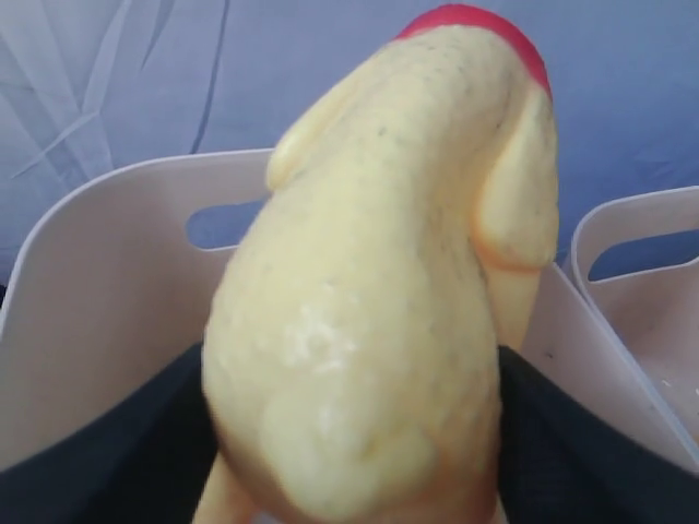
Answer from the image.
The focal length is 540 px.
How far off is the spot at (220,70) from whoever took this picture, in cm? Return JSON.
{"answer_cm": 35.4}
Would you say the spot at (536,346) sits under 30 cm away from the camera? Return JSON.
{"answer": true}
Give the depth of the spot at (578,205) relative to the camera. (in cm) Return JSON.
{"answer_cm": 53.1}
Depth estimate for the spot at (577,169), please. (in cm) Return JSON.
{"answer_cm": 49.7}
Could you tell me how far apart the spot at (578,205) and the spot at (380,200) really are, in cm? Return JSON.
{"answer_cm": 49.0}
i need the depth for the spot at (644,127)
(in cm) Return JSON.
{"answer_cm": 47.4}
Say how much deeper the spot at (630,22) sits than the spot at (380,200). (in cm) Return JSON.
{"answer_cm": 30.9}
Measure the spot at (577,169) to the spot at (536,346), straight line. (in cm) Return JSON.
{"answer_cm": 34.5}
